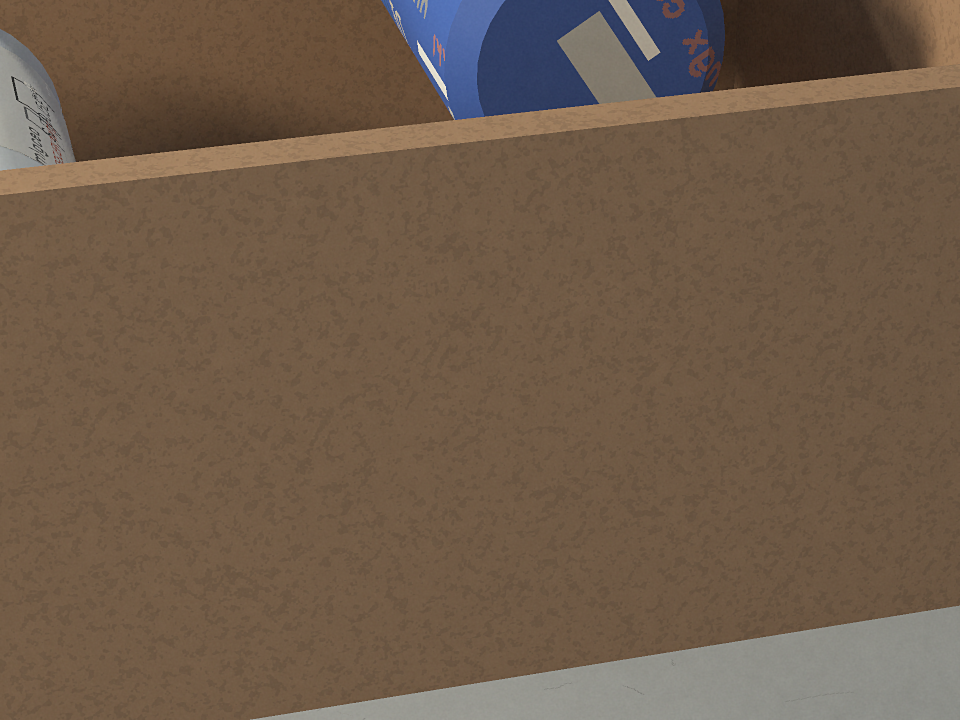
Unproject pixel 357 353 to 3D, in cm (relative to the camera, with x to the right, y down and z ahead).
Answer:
(-2.3, -0.1, 46.9)

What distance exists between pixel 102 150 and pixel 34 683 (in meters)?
0.253

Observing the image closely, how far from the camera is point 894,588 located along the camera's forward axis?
0.528 metres

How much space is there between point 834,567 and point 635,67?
0.408 ft

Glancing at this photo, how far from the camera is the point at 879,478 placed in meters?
0.513

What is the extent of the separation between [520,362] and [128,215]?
82 millimetres

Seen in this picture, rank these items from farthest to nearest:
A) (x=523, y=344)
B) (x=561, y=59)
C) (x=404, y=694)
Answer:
(x=561, y=59)
(x=404, y=694)
(x=523, y=344)

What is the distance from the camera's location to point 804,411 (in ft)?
1.644

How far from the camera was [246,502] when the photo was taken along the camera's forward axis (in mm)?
478

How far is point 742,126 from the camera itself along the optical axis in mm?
468

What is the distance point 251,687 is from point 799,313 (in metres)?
0.131

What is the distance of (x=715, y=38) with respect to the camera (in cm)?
57.0

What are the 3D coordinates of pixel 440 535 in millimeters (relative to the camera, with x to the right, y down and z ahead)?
(-8, 35, 493)

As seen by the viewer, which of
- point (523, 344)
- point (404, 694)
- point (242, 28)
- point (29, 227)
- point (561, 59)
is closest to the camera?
point (29, 227)

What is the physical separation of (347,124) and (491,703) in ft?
0.849

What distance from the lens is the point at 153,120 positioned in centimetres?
70.5

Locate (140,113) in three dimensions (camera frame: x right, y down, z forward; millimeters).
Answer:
(-95, -69, 704)

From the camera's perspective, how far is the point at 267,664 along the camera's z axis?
0.497m

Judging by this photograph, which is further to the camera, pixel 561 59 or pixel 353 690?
pixel 561 59

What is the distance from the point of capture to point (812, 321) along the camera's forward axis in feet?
1.613

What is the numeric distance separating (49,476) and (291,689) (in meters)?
0.071

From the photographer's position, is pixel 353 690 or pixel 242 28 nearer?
pixel 353 690
